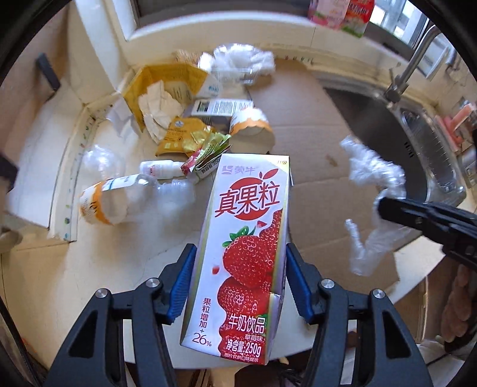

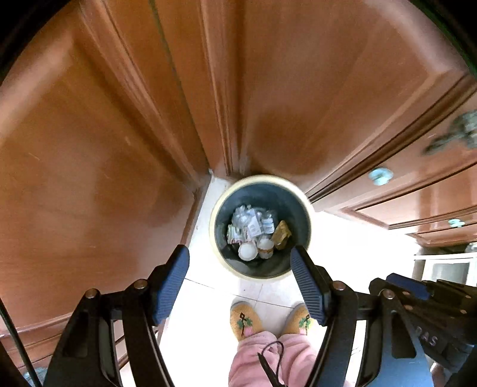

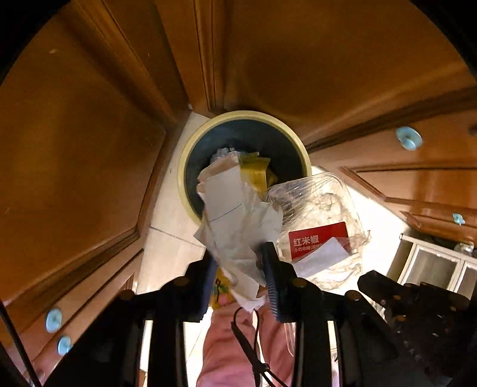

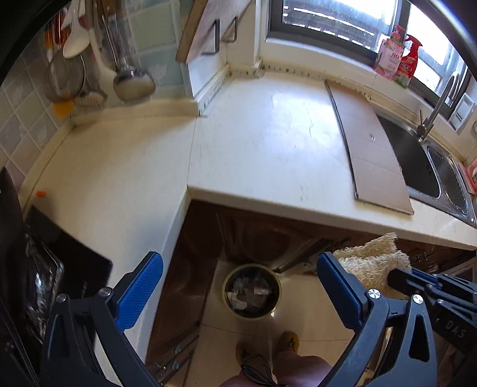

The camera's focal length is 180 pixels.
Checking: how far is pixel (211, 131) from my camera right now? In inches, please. 13.8 inches
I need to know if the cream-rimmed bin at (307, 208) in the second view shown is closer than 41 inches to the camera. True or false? true
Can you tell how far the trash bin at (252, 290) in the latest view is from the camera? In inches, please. 29.4 inches
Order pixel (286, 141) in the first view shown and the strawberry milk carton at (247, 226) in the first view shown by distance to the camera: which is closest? the strawberry milk carton at (247, 226) in the first view shown
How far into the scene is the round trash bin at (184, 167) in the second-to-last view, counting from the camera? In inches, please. 11.2 inches
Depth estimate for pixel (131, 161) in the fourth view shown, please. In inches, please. 12.5 inches
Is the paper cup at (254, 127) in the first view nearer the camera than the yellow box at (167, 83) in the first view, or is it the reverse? the paper cup
